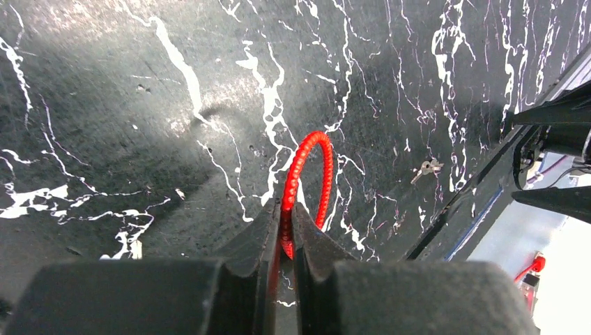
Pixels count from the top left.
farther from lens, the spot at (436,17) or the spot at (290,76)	spot at (436,17)
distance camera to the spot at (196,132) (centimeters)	16.7
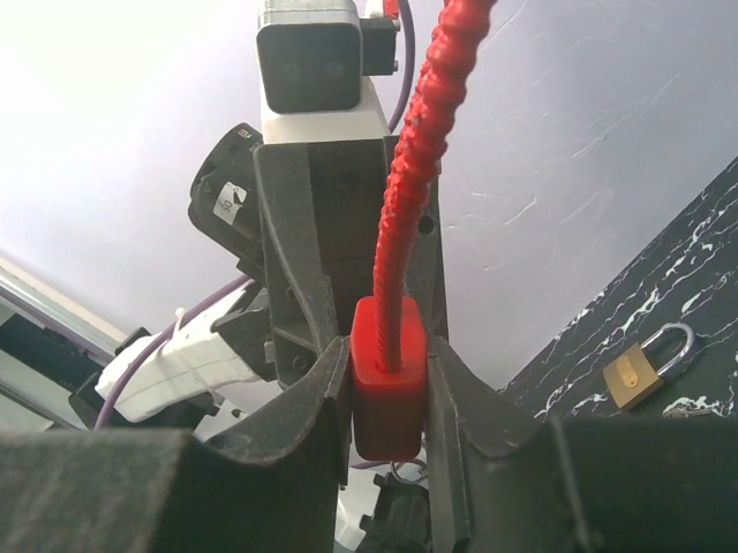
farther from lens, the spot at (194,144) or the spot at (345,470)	spot at (194,144)
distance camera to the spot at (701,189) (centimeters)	63.6
